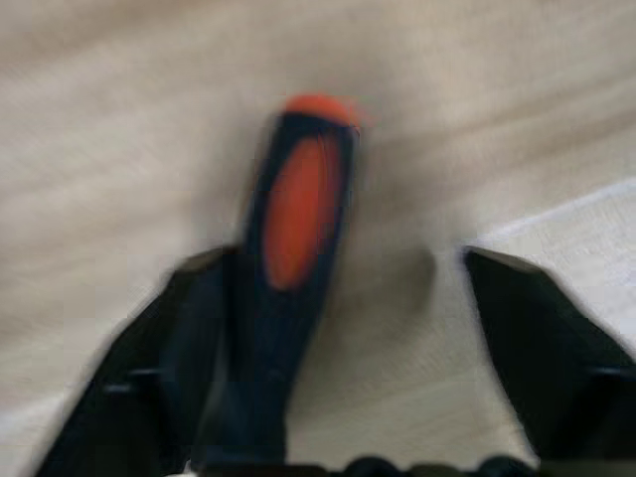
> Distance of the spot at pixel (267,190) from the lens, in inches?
3.8 in
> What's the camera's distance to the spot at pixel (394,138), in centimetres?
11.5 cm
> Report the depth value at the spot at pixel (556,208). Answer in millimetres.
116 mm
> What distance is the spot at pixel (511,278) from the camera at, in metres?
0.084 m
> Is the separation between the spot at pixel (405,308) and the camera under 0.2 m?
yes
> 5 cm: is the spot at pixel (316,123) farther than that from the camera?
yes
